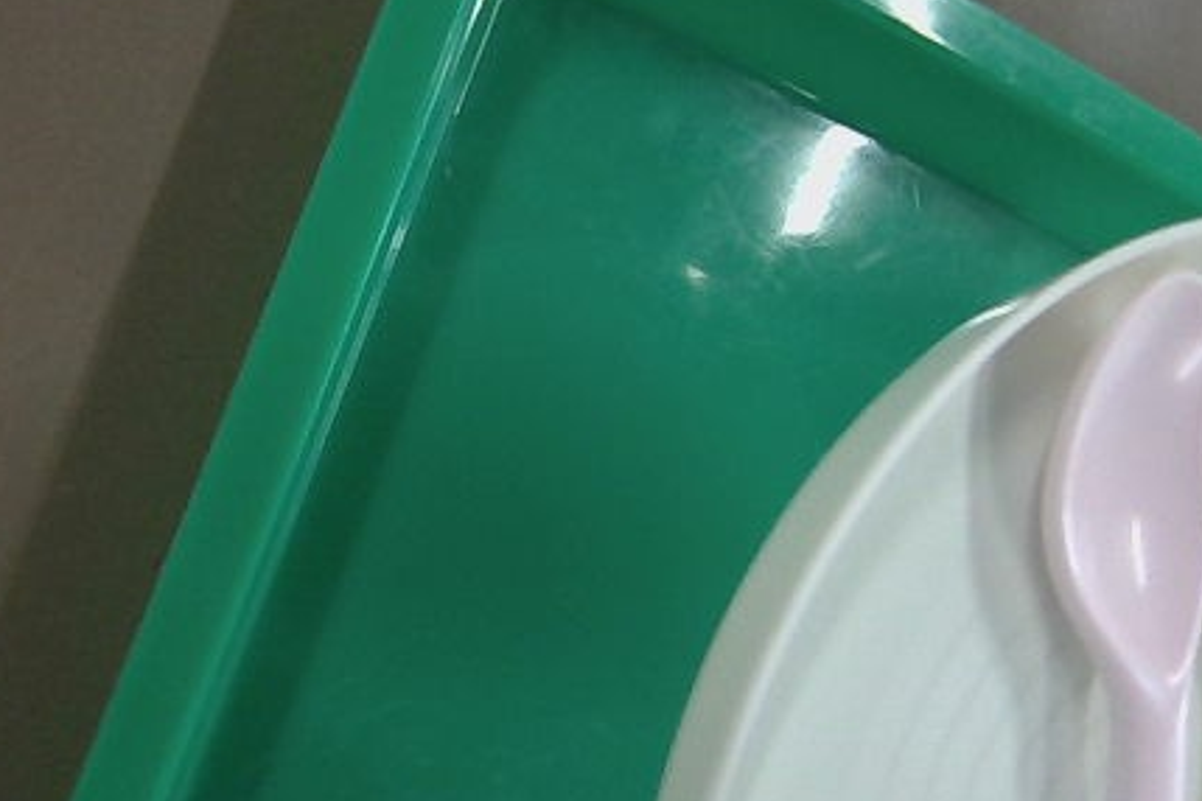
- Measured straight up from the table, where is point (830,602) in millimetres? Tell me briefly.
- It's 91 millimetres up.
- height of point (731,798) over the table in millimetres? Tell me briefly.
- Its height is 95 millimetres.
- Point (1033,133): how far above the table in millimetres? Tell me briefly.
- It's 25 millimetres up.
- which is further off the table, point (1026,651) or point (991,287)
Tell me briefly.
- Point (1026,651) is higher.
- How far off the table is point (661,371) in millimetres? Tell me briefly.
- Its height is 0 millimetres.
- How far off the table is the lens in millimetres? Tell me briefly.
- It's 241 millimetres up.
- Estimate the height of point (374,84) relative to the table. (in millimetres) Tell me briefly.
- It's 31 millimetres up.
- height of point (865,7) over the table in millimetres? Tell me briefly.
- Its height is 31 millimetres.
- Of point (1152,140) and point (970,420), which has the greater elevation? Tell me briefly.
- Point (970,420) is higher.
